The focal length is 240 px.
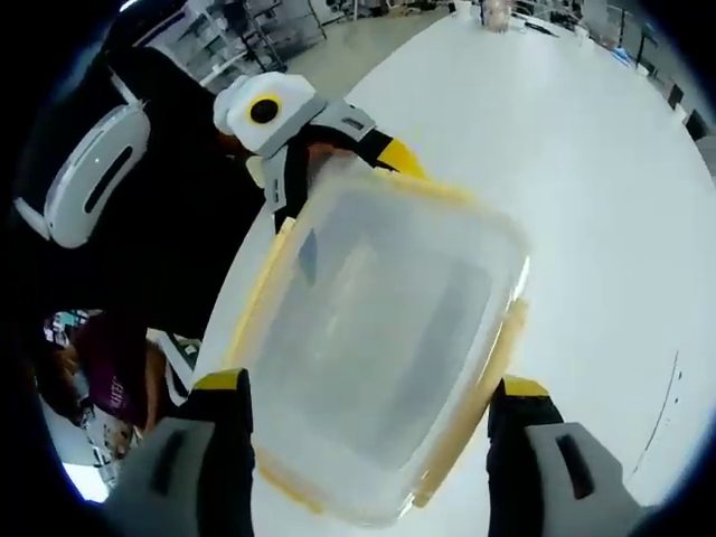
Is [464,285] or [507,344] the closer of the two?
[507,344]

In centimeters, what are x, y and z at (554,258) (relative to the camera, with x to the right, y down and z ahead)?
(15.8, -1.3, 15.9)

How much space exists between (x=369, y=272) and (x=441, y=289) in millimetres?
61

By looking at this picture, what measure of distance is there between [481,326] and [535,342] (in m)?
0.05

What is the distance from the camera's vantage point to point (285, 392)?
18.7 centimetres

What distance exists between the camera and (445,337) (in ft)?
0.55

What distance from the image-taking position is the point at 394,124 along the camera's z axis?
0.826 feet

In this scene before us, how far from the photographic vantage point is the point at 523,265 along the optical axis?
0.17m

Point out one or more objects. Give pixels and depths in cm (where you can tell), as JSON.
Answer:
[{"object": "white headset", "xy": [96, 168]}, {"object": "box", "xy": [379, 324], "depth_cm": 18.5}]

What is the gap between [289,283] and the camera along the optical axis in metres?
0.22

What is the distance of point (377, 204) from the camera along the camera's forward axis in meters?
0.22

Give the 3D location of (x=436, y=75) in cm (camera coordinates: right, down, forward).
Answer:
(10.7, -32.5, 27.4)

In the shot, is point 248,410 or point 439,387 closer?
point 248,410

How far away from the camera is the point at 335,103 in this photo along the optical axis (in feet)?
0.53

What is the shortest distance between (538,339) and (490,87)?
0.35m

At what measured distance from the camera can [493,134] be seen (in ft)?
0.70

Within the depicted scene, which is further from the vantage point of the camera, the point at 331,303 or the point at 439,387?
the point at 331,303

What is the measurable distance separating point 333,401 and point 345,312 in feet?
0.25
